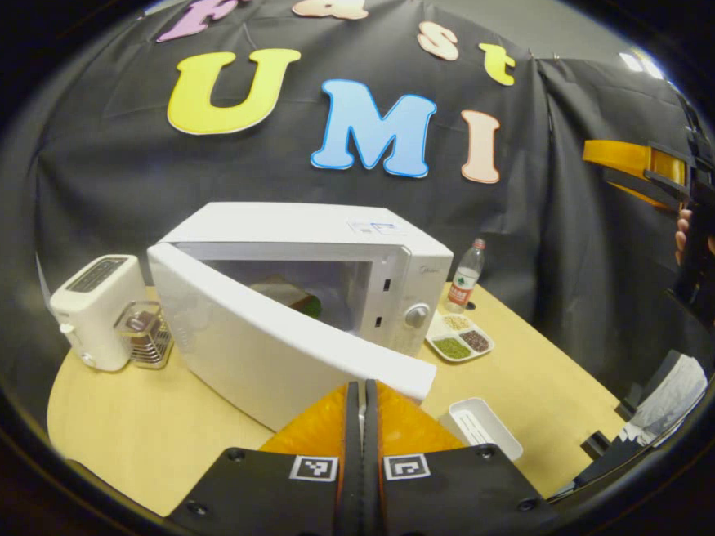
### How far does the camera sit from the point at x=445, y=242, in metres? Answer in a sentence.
The point at x=445, y=242 sits about 0.869m away.

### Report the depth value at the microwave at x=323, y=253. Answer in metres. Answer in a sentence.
Its depth is about 0.352m.

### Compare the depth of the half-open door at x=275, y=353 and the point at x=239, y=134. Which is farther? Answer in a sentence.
The point at x=239, y=134 is deeper.

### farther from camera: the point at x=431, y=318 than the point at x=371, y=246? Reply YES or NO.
YES

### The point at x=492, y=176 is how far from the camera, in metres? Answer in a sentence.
It's roughly 0.817m from the lens.

